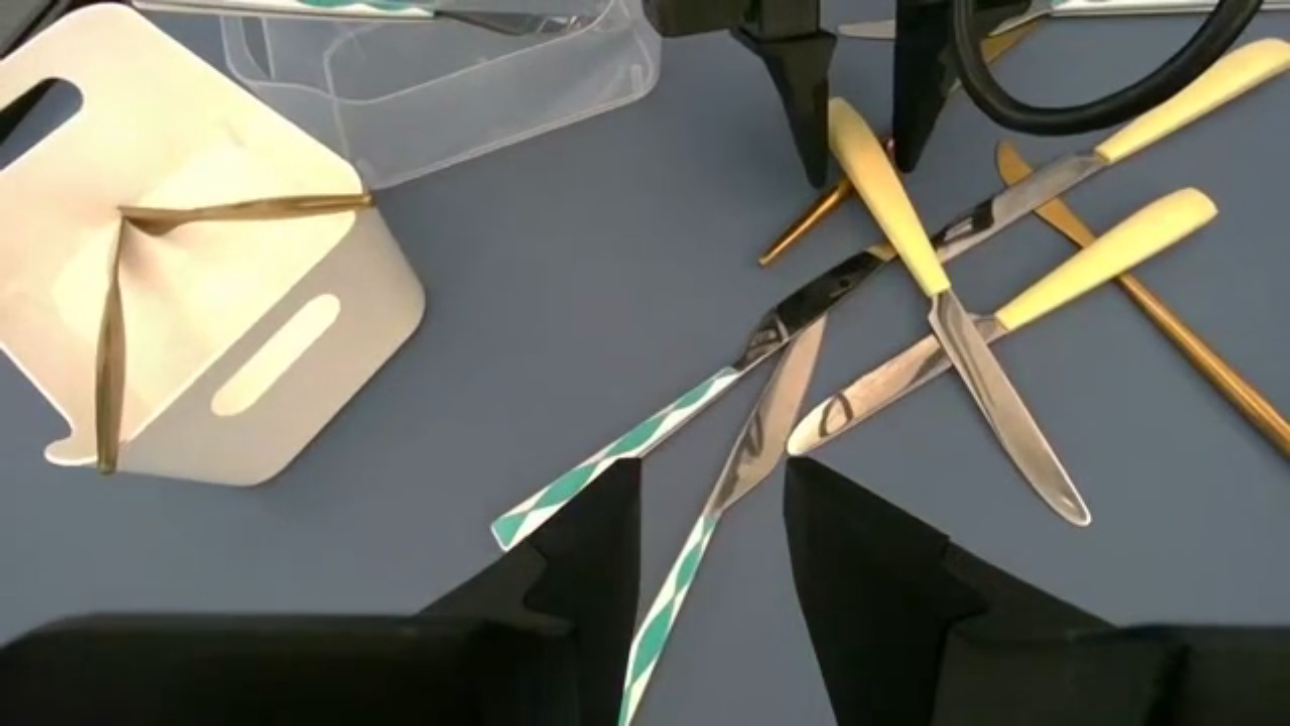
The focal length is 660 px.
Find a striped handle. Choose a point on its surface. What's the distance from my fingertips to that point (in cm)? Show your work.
Where the fingertips would meet: at (711, 484), depth ≈ 11.0 cm
Striped handle: at (656, 434), depth ≈ 27.2 cm
Ahead = object depth - fingertip depth = 27.2 - 11.0 = 16.2 cm
Right of the fingertips ≈ -0.8 cm
Down from the fingertips ≈ 0.8 cm
Distance = sqrt(ahead^2 + right^2 + down^2) = sqrt(16.2^2 + (-0.8)^2 + 0.8^2) = 16.2 cm
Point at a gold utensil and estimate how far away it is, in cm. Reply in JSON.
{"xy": [1055, 212], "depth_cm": 30.1}
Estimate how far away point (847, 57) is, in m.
0.346
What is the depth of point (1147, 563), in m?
0.243
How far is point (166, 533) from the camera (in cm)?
27.8
